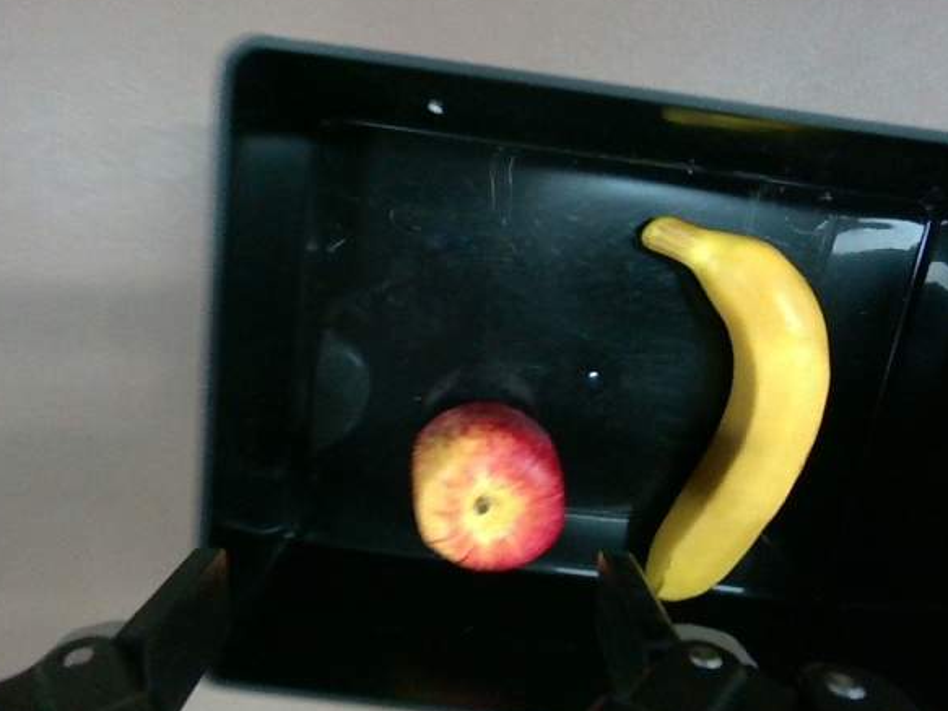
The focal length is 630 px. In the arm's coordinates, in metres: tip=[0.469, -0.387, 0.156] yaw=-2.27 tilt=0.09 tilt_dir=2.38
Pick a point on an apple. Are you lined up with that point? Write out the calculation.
Apple: pixel (488, 487)
Spot straight below the gripper: (430, 443)
Gap right in the image ≈ 0.024 m
Gap up in the image ≈ -0.015 m
Image right, in the arm's axes = (cos(yaw), sin(yaw)) = (cos(-2.27), sin(-2.27)) = (-0.644, -0.765)
Image up, in the arm's axes = (-sin(yaw), cos(yaw)) = (0.765, -0.644)
Move = gap right × image right + gap up × image up = 0.024 × (-0.644, -0.765) + (-0.015) × (0.765, -0.644) = (-0.027, -0.009) m
Goal = tip + move = (0.469, -0.387) + (-0.027, -0.009) = (0.442, -0.396) m
Distance to move = √((-0.027)² + (-0.009)²) = 0.028 m
Lined up (within 0.02 m)? 0.028 ≥ 0.02, so no
